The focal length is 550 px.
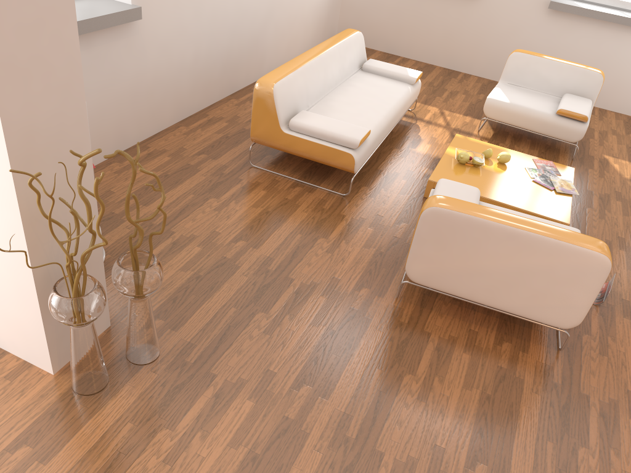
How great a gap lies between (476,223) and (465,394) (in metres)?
0.81

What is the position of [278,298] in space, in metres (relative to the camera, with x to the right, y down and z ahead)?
(-0.20, 0.33, 2.93)

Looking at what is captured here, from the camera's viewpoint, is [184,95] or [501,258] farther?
[184,95]

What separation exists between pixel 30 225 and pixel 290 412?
1269 mm

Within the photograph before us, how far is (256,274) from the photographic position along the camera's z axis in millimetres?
3067

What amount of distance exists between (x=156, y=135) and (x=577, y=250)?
124 inches

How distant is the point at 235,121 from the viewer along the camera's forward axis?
472 centimetres

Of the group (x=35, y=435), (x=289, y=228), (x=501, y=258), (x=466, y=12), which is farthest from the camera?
(x=466, y=12)

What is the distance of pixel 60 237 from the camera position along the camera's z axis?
209 cm

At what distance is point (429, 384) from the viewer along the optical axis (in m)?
2.57

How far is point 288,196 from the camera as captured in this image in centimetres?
381

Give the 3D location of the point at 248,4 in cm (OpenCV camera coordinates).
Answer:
(-61, -210, 493)

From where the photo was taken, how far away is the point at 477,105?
19.3 ft

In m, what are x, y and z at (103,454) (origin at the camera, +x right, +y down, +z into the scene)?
(-0.81, 0.83, 2.07)

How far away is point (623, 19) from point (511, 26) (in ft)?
3.75

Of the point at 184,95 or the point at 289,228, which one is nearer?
the point at 289,228

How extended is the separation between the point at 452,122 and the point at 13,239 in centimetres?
433

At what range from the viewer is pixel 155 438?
7.08 ft

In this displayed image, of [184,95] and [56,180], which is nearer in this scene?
[56,180]

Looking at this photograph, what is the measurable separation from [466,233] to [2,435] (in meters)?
2.16

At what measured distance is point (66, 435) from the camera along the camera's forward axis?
6.95 ft

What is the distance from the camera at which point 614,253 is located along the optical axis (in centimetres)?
376

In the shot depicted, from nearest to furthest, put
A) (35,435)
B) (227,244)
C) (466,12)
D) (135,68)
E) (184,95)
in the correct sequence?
(35,435) → (227,244) → (135,68) → (184,95) → (466,12)
